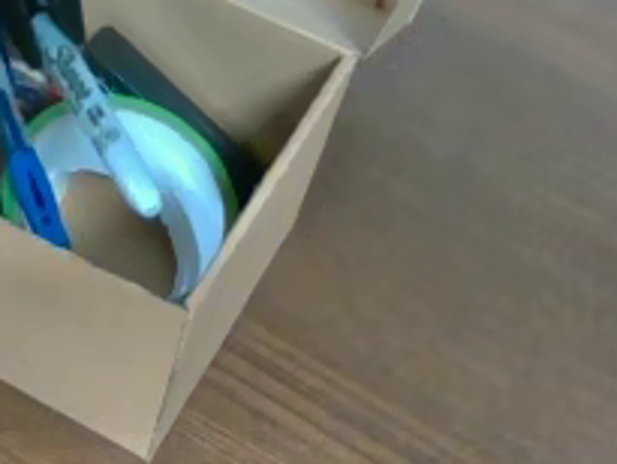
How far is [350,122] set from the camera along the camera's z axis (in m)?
0.491

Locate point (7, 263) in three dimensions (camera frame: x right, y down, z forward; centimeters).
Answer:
(-9.5, 1.0, 29.9)

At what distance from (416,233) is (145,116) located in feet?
0.484

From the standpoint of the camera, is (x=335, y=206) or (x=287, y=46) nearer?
(x=287, y=46)

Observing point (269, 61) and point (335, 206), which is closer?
point (269, 61)

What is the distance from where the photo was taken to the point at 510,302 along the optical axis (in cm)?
44.5

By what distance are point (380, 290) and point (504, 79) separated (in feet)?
0.530

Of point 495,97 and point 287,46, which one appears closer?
point 287,46

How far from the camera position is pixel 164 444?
361 mm

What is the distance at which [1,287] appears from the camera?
1.021ft

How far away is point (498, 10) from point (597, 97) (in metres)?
0.074

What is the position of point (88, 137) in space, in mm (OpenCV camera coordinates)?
(-80, -34, 347)

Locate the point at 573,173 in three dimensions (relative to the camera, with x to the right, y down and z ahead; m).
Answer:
(0.124, -0.027, 0.504)

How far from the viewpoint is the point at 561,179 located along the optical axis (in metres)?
0.501

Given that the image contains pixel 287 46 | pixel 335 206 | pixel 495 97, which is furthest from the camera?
pixel 495 97

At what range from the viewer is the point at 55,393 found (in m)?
0.349

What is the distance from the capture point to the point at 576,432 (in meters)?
0.412

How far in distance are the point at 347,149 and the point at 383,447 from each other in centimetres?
15.5

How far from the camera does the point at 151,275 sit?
1.300 feet

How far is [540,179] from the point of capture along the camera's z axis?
49.7 centimetres

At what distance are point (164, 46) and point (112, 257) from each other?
87mm

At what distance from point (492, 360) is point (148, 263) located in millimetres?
148

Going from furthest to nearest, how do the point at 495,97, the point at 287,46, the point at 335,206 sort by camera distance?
1. the point at 495,97
2. the point at 335,206
3. the point at 287,46
